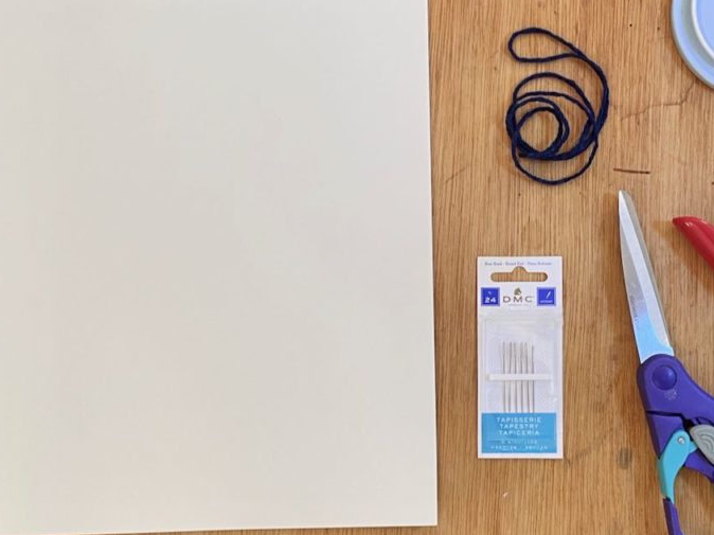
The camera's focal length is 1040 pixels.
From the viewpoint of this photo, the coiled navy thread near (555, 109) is 0.55 m away.
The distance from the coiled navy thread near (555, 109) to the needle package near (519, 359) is 0.13 m.
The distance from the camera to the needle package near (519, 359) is 0.55 m.
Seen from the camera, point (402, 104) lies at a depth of 0.55 m.
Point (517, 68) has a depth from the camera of 0.55 m.
